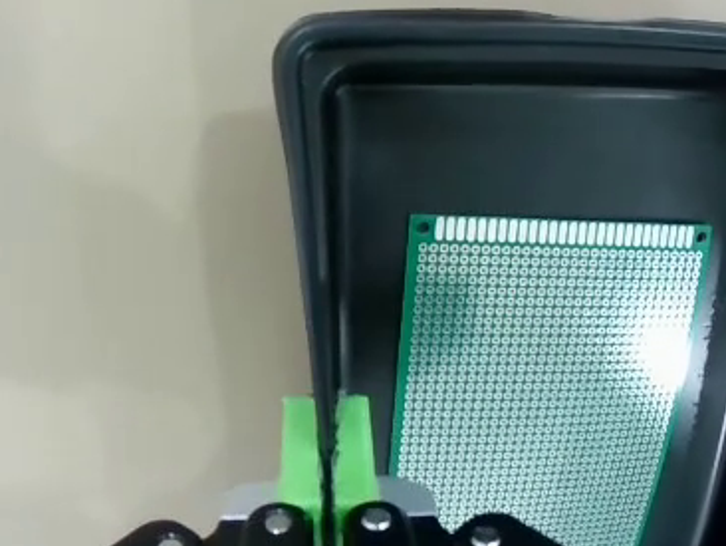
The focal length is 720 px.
Query: Estimate depth: pixel (330,110).
Result: The camera is 5.8 inches from pixel (330,110).
Query: Estimate depth: pixel (96,245).
Result: The camera is 6.2 inches from pixel (96,245).
Query: Estimate depth: pixel (108,507).
Result: The camera is 7.0 inches from pixel (108,507).
Query: Estimate depth: the green perforated BCB at (554,378).
Result: The camera is 7.1 inches from the green perforated BCB at (554,378).
Query: Estimate depth: pixel (600,171).
Result: The camera is 6.5 inches from pixel (600,171).
Query: Estimate depth: pixel (84,419).
Result: The camera is 6.7 inches from pixel (84,419).
Query: I'd like the distance from the camera to pixel (66,221).
Result: Roughly 6.1 inches from the viewpoint.
Query: What's the z-distance of pixel (685,171) from the camera?
Result: Close to 6.6 inches.
